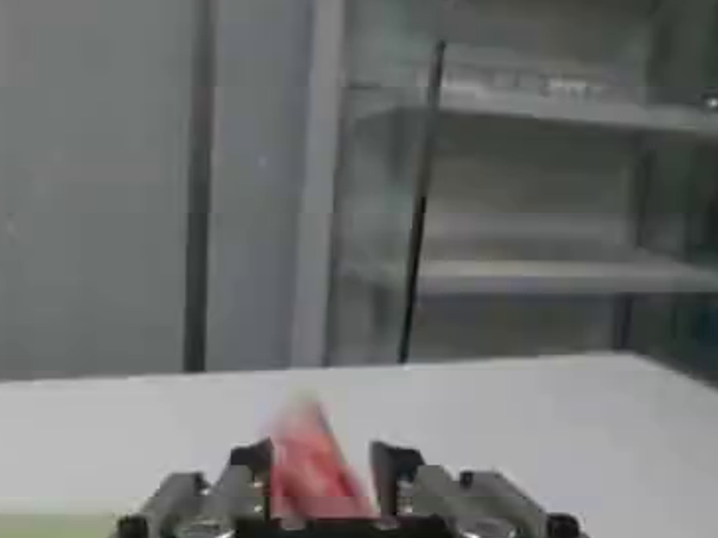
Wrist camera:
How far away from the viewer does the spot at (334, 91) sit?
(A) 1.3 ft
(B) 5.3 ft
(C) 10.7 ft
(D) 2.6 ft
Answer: (B)
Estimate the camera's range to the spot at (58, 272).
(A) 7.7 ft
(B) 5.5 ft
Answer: (B)
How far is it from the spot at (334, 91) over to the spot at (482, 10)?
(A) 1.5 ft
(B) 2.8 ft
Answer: (A)
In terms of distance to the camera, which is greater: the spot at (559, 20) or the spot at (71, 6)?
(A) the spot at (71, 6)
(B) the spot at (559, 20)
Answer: (B)
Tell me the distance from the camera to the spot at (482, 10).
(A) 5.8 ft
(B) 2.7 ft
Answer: (A)
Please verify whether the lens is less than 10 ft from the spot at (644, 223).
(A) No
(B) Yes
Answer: (B)
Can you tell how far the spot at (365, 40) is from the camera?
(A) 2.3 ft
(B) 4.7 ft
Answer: (B)
